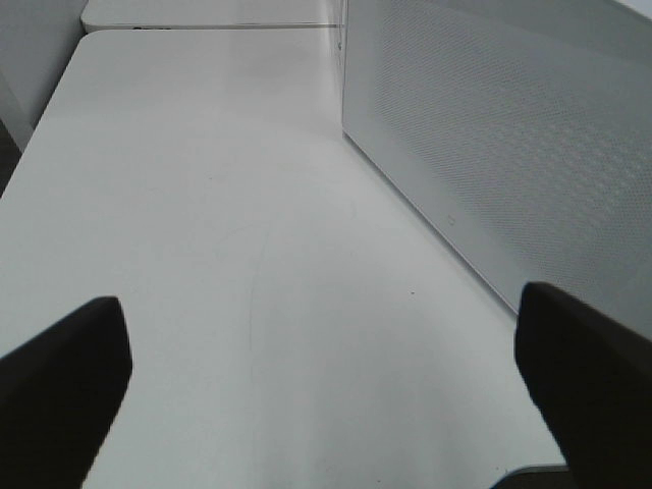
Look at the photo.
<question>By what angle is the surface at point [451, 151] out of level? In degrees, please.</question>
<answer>88 degrees.</answer>
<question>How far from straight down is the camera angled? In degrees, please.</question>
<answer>38 degrees.</answer>
